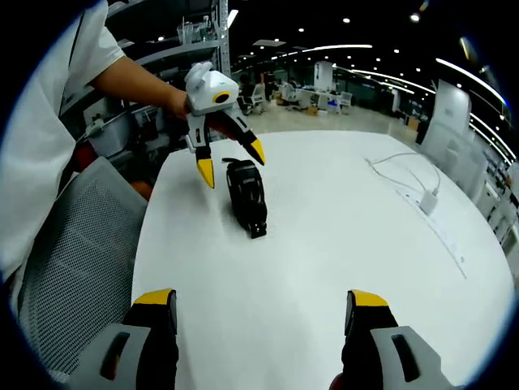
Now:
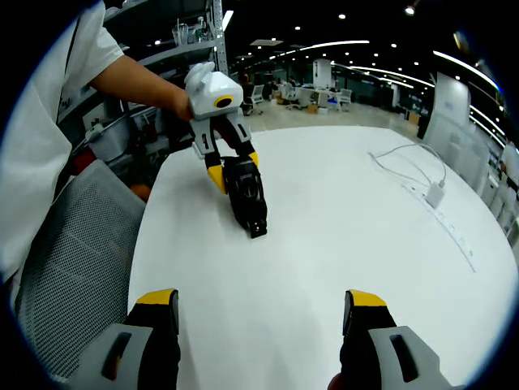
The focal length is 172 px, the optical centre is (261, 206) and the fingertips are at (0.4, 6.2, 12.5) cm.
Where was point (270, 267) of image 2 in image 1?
[269, 267]
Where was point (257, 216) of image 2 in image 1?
[258, 218]
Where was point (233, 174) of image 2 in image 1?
[236, 177]
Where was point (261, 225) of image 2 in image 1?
[261, 226]
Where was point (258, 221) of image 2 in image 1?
[258, 223]
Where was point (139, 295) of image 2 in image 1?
[137, 295]
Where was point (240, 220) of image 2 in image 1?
[241, 221]
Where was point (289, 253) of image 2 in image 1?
[286, 254]
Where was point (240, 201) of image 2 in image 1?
[242, 204]
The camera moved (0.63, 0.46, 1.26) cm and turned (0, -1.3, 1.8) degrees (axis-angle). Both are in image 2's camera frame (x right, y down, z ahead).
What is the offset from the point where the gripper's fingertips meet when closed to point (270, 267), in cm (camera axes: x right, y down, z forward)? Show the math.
In image 1: (269, 267)
Lens distortion: small
With the camera's turn undone = (269, 267) rotated by (0, 1.3, -1.8) degrees = (275, 267)
Disparity in x = 275 - 270 = 5 px, too small to triangulate
Depth ≈ 19.7 cm
Right of the camera ≈ 1.1 cm
Down from the camera ≈ 7.3 cm
Offset = (right, down, depth) - fingertips = (1.1, 7.3, 19.7) - (0.4, 6.2, 12.5) = (0.7, 1.1, 7.2) cm
Between the fingers? no
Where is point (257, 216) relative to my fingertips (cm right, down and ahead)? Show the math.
In image 1: (258, 218)
Lens distortion: small
With the camera's turn undone = (258, 218) rotated by (0, 1.3, -1.8) degrees = (262, 218)
Disparity in x = 262 - 257 = 5 px, too small to triangulate
Depth ≈ 22.7 cm
Right of the camera = (x - centre x) * depth / focal length = (257 - 261) * 22.7 / 172 = -0.5 cm
Down from the camera = (y - centre y) * depth / focal length = (216 - 206) * 22.7 / 172 = 1.3 cm
Offset = (right, down, depth) - fingertips = (-0.5, 1.3, 22.7) - (0.4, 6.2, 12.5) = (-0.9, -4.9, 10.2) cm
Between the fingers? no
